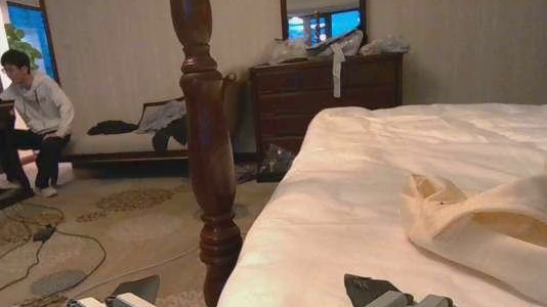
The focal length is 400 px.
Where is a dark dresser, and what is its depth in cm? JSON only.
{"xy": [327, 97], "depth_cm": 322.1}
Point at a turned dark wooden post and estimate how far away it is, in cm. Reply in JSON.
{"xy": [206, 135], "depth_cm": 83.3}
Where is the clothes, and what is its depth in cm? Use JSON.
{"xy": [491, 231], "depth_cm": 35.8}
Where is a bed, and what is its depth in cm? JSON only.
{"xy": [363, 196], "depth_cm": 61.1}
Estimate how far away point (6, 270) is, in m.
2.003
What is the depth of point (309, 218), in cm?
54.2
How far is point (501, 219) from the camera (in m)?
0.372
